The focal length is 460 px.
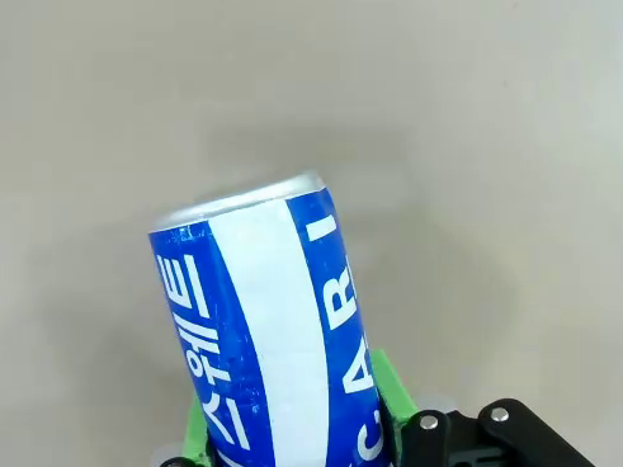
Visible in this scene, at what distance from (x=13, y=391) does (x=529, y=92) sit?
0.272 m

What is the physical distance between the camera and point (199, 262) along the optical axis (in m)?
0.096

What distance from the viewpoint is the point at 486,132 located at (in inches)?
7.23

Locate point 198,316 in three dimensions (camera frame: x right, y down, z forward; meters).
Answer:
(-0.025, 0.019, 0.099)

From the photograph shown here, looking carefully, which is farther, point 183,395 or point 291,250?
point 183,395

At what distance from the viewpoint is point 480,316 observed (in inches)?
7.61

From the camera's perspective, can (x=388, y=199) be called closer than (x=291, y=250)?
No

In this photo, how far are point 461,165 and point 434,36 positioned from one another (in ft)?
0.182

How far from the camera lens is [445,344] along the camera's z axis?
193 millimetres

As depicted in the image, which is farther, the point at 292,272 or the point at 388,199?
the point at 388,199

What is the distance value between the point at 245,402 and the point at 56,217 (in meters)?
0.119

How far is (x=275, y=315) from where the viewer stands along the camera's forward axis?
0.098m

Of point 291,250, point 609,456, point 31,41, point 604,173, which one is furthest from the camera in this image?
point 609,456

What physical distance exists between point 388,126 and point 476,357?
0.110m

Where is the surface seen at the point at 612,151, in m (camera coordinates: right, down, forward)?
(0.151, -0.042, 0.194)

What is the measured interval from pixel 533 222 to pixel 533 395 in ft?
0.287

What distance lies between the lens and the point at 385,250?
18.4 centimetres

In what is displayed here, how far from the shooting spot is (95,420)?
0.582ft

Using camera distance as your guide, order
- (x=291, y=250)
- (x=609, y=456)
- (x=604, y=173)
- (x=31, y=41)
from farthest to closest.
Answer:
(x=609, y=456) > (x=604, y=173) > (x=31, y=41) > (x=291, y=250)

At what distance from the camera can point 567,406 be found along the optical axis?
0.683ft

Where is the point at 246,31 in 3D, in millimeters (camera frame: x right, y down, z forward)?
(-24, -79, 166)

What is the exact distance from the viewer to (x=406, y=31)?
0.174 meters

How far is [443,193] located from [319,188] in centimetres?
9.7
